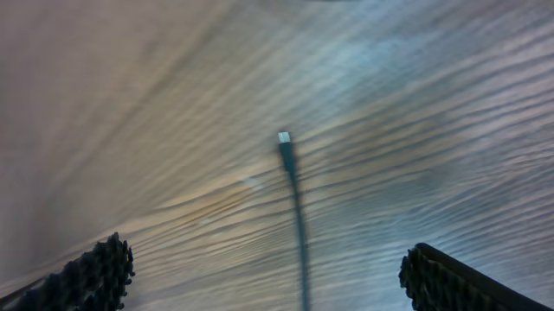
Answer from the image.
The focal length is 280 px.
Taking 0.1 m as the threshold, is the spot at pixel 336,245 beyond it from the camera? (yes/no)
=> yes
